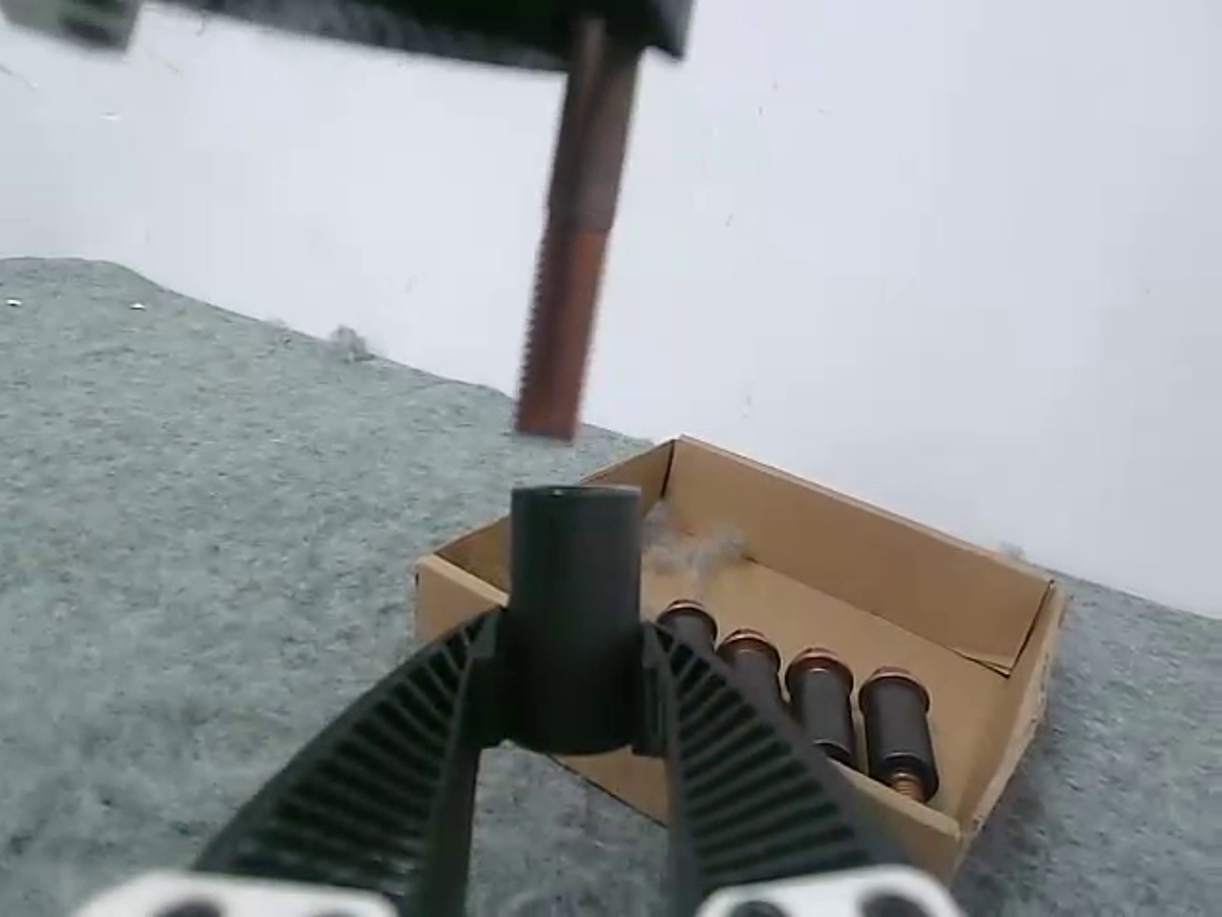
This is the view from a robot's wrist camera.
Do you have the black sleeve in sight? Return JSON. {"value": true}
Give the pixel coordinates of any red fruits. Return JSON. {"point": null}
